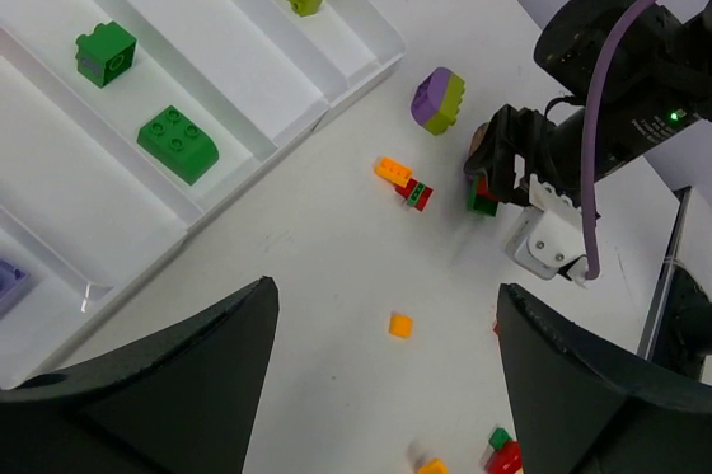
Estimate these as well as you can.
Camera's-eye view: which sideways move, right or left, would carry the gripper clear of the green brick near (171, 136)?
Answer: right
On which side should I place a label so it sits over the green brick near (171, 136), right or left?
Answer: left
